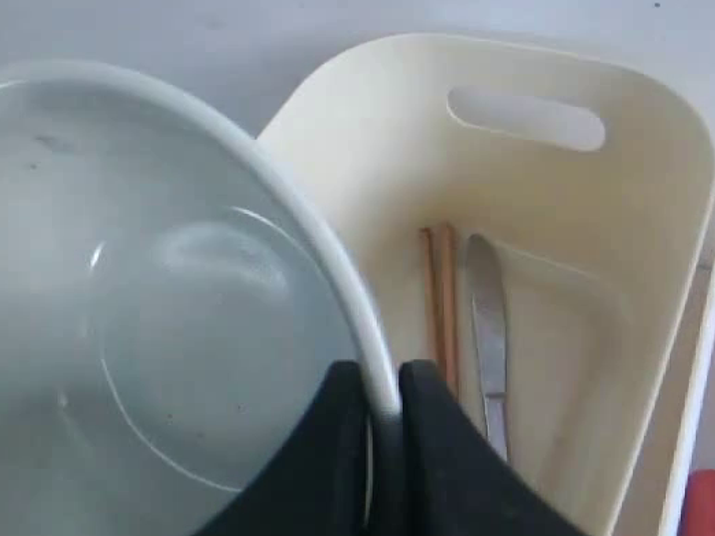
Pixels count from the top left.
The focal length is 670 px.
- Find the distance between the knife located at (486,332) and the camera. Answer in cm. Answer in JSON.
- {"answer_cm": 36.1}
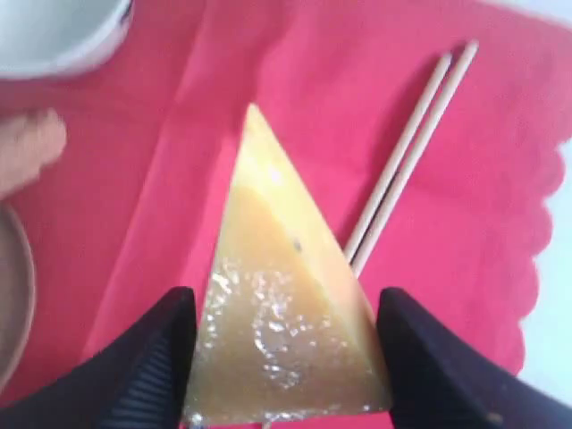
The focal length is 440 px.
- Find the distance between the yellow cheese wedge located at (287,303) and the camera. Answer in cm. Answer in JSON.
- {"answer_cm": 9.3}
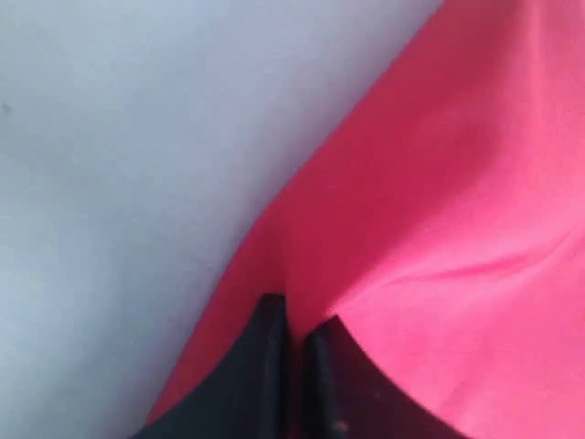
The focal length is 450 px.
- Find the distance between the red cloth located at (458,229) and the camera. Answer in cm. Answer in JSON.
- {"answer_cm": 14.4}
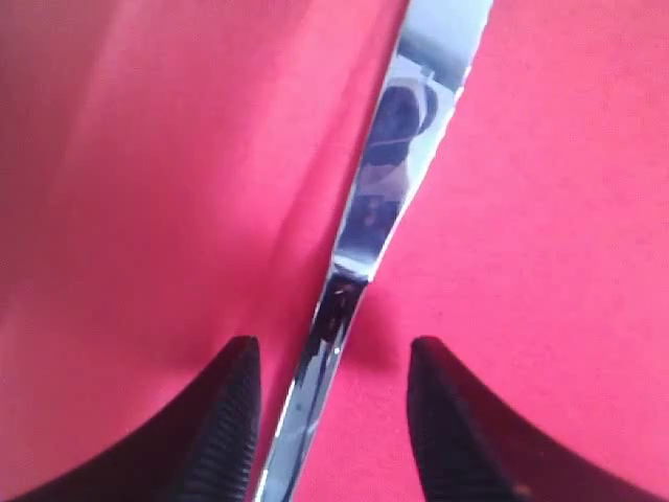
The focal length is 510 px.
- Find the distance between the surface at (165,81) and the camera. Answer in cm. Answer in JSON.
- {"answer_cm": 12.2}
